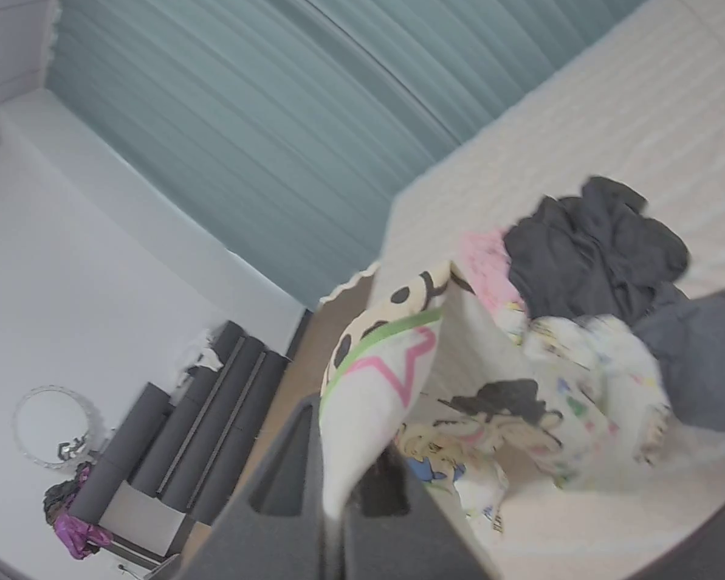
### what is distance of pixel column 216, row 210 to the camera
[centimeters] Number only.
199.0

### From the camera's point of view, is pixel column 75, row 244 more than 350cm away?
No.

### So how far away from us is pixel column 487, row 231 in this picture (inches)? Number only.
29.5

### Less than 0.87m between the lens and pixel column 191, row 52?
No.

